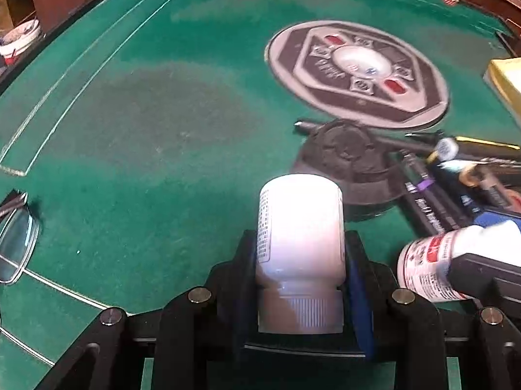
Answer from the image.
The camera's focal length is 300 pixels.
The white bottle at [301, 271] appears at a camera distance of 4 inches.
